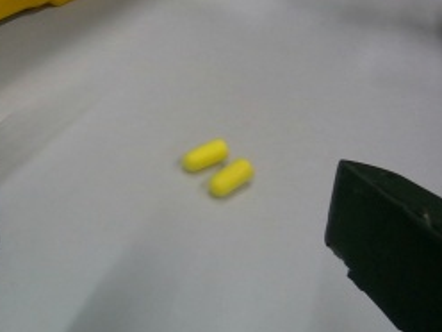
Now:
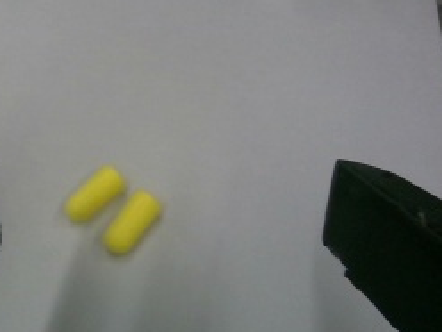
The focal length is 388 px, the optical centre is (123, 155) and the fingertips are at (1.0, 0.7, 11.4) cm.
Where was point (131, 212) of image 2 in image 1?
[232, 171]
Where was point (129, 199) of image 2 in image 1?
[230, 163]
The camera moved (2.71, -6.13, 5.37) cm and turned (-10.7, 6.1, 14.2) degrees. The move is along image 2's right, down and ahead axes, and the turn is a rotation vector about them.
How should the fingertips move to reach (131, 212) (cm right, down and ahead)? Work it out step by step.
Same point in image 1: (232, 171)
Lens distortion: small
With the camera's turn undone = (232, 171) rotated by (10.7, -6.1, -14.2) degrees = (182, 77)
Parallax in y = 77 - 212 = -135 px
Pixels from centre = 77 - 155 = -78 px
Depth = (focal length * move down - pixels from centre * move ahead) / parallax = (388 * (-6.13) - (-78) * 5.37) / (-135) = (-2378.44 - (-418.86)) / (-135) = -1959.58 / (-135) = 14.5 cm
Right of the camera = (x - centre x) * depth / focal length = (131 - 123) * 14.5 / 388 = 0.3 cm
Down from the camera = (y - centre y) * depth / focal length = (212 - 155) * 14.5 / 388 = 2.1 cm
From the fingertips = (right, down, depth) - fingertips = (0.3, 2.1, 14.5) - (1.0, 0.7, 11.4) = (-0.7, 1.4, 3.1) cm
Between the fingers? no
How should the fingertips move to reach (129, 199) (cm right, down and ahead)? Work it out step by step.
Same point in image 1: (230, 163)
Lens distortion: small
With the camera's turn undone = (230, 163) rotated by (10.7, -6.1, -14.2) degrees = (178, 70)
Parallax in y = 70 - 199 = -129 px
Pixels from centre = 70 - 155 = -85 px
Depth = (focal length * move down - pixels from centre * move ahead) / parallax = (388 * (-6.13) - (-85) * 5.37) / (-129) = (-2378.44 - (-456.45)) / (-129) = -1921.99 / (-129) = 14.9 cm
Right of the camera = (x - centre x) * depth / focal length = (129 - 123) * 14.9 / 388 = 0.2 cm
Down from the camera = (y - centre y) * depth / focal length = (199 - 155) * 14.9 / 388 = 1.7 cm
From the fingertips = (right, down, depth) - fingertips = (0.2, 1.7, 14.9) - (1.0, 0.7, 11.4) = (-0.8, 1.0, 3.5) cm
Between the fingers? no
